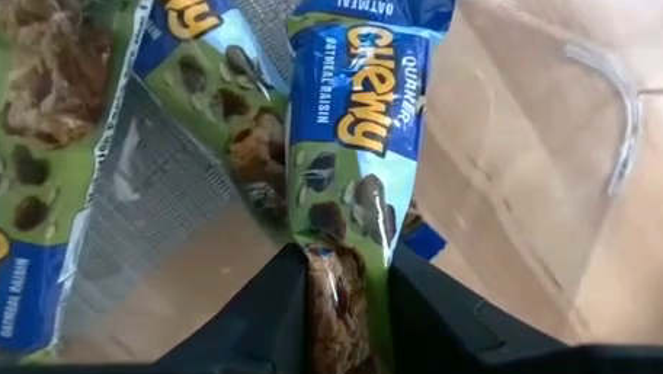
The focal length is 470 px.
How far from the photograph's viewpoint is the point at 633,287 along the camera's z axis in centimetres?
19.7

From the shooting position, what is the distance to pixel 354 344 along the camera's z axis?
0.282 feet

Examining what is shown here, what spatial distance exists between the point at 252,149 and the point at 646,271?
0.570 feet

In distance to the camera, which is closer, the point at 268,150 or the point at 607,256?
the point at 268,150

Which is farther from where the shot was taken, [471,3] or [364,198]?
[471,3]

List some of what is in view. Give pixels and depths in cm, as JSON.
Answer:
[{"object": "blue-and-green granola bar", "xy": [356, 90], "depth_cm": 10.2}]

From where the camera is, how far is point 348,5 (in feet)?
0.38

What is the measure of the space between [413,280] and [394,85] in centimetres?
4.3

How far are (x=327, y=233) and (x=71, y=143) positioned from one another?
62mm

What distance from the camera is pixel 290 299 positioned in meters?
0.08

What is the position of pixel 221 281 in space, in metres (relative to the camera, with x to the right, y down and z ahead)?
(-0.034, 0.029, 0.143)

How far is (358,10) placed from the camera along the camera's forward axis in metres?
0.12

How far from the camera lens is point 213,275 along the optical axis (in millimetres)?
142

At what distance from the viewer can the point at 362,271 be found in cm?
8.9

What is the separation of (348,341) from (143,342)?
0.275ft

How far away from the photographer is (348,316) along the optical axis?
8.6 cm

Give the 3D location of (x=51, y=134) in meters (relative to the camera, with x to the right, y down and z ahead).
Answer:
(-0.062, -0.012, 0.099)

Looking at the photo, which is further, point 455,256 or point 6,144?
point 455,256
